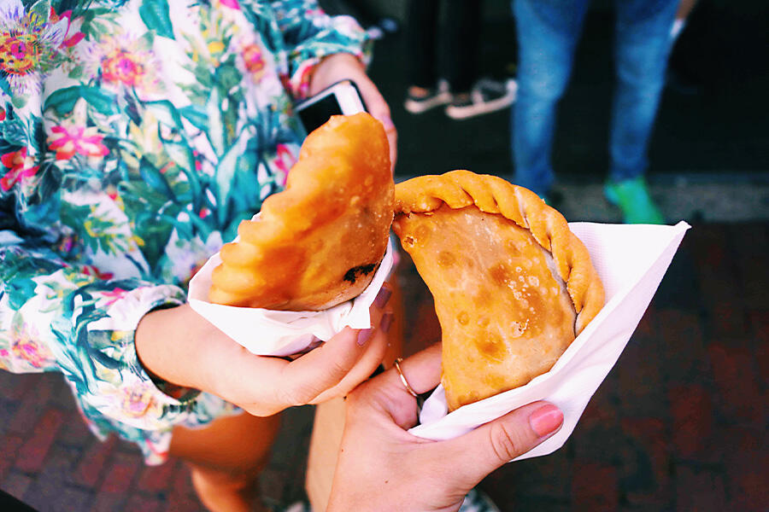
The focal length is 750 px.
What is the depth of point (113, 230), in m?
0.680
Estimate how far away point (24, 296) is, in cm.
60.4
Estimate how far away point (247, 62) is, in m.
0.716
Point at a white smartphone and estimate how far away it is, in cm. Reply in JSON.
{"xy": [330, 104], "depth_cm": 75.4}
